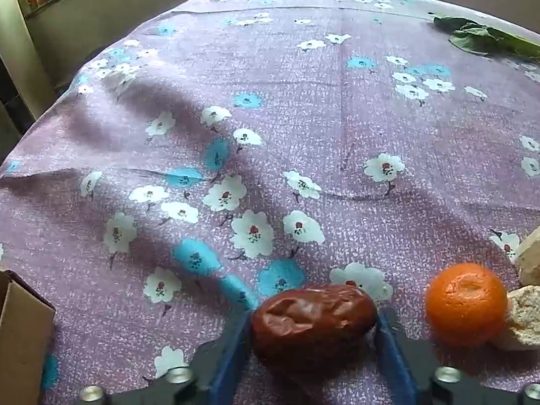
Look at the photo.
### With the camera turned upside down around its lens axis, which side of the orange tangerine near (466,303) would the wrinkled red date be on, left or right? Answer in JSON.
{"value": "right"}

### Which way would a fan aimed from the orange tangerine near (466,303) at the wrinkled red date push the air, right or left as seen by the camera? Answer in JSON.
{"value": "left"}

